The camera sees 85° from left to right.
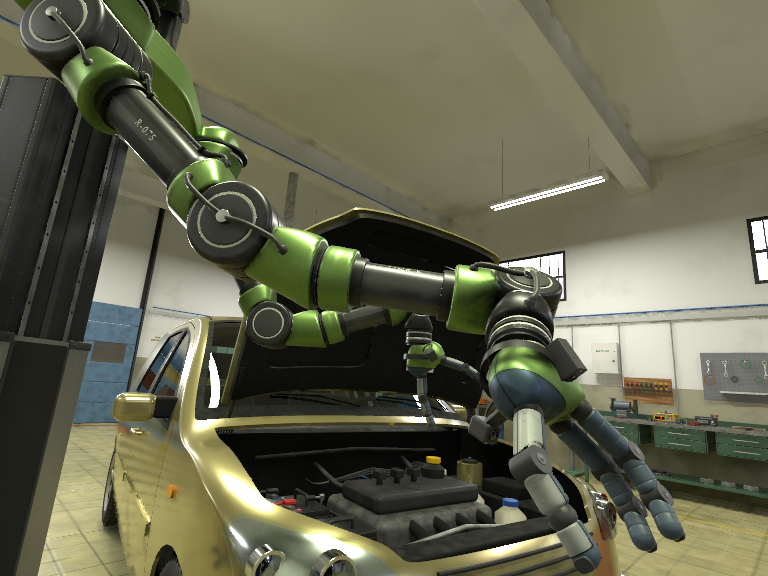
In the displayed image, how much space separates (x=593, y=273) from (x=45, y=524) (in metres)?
7.34

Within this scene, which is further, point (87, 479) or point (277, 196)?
point (277, 196)

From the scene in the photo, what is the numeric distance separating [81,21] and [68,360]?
57.9cm

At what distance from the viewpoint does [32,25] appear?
0.54 metres

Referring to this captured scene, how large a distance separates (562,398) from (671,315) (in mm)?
6848

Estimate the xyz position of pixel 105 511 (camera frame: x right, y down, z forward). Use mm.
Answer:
(-1941, 1558, 2896)

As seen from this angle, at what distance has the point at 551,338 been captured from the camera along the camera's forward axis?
0.39m

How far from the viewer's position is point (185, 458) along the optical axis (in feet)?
4.41

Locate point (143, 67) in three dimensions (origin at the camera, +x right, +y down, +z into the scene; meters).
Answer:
(-0.360, -0.330, 0.622)

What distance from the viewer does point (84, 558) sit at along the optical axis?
96.72 inches

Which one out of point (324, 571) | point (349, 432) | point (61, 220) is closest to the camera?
point (61, 220)

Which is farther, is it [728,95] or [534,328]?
[728,95]

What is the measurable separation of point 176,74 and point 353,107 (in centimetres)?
533.5

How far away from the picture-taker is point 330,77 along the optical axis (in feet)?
17.03

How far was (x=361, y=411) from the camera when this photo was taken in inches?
74.27

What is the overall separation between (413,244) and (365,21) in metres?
3.69

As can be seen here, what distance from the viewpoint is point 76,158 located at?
2.548 ft

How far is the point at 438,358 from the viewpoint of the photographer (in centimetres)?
91.9

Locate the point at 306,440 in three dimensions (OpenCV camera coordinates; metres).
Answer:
(-0.342, 0.673, 1.833)

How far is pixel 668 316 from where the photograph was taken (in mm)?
5937

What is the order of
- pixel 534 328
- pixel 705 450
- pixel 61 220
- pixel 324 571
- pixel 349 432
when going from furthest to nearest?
pixel 705 450
pixel 349 432
pixel 324 571
pixel 61 220
pixel 534 328

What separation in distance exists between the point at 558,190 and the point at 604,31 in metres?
1.79

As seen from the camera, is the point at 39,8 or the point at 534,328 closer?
the point at 534,328
